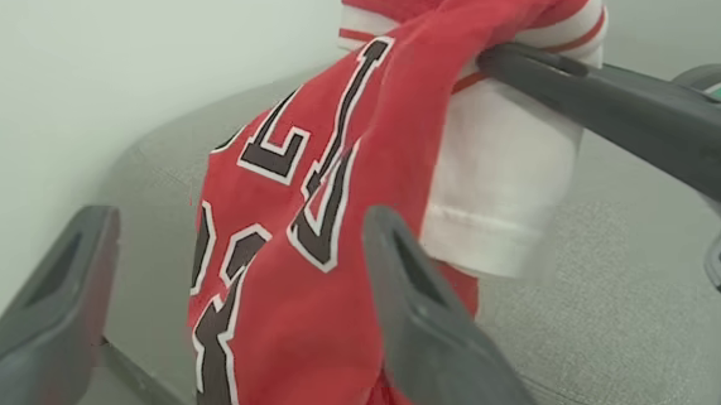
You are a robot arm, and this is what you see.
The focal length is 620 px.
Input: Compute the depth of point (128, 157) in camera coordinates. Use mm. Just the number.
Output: 601
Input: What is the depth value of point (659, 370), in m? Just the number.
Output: 0.463
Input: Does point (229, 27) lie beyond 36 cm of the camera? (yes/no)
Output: yes
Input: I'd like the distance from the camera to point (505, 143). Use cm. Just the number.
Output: 22.6
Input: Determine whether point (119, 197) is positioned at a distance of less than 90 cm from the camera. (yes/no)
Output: yes
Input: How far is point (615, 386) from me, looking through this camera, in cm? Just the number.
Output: 44.5
